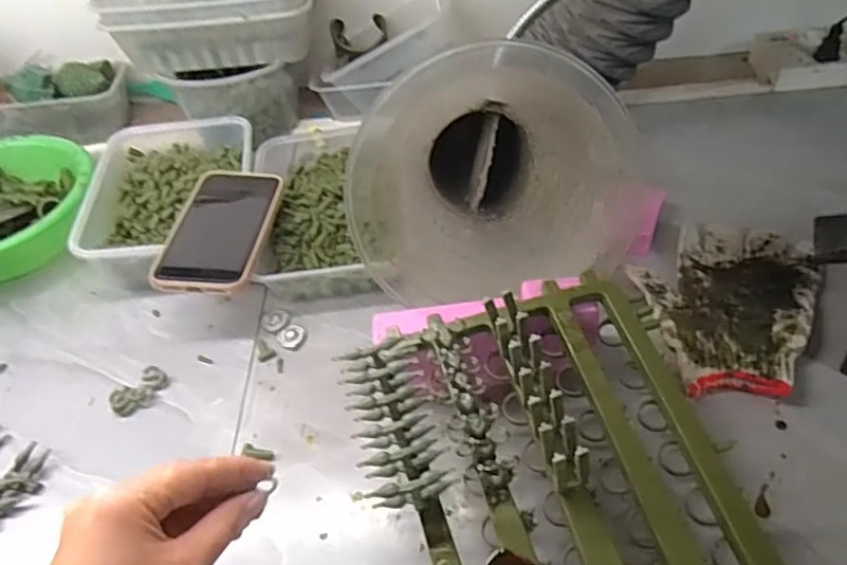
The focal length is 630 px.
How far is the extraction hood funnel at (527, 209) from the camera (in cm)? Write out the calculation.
Opposite edges: (345, 185), (645, 183)
Actual span ≈ 24.4 cm
Apparent span = √((645 - 345)² + (185 - 183)²) = 300 px
Depth = focal length × actual span / apparent span = 630 × 24.4 / 300 = 51.2 cm
